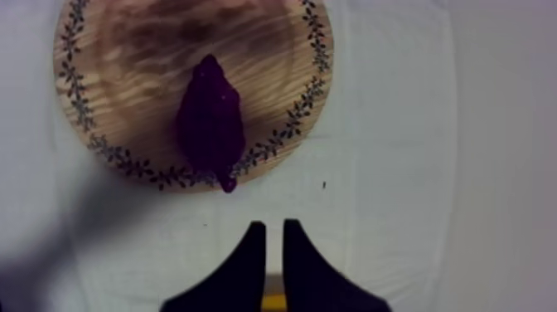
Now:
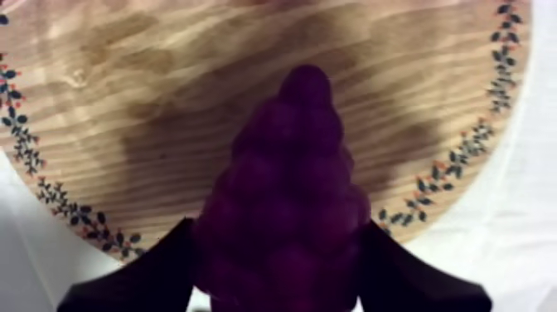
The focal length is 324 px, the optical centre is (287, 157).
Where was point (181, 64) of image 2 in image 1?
[170, 70]
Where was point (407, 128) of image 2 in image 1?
[275, 87]
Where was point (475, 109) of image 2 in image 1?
[309, 72]
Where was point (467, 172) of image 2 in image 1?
[315, 104]
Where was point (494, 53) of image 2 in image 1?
[312, 44]
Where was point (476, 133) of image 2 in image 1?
[313, 83]
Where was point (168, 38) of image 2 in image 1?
[163, 59]
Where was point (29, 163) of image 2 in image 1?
[85, 125]
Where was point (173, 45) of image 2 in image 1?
[166, 62]
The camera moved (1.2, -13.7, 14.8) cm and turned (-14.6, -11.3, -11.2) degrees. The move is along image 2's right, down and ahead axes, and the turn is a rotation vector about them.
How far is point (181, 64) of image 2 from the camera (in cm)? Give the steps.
Same point in image 1: (170, 70)
Lens distortion: too large to triangulate
Depth by eye ≈ 13.2 cm
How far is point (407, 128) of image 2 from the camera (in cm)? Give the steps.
Same point in image 1: (275, 87)
Lens distortion: too large to triangulate
Depth by eye ≈ 15.4 cm
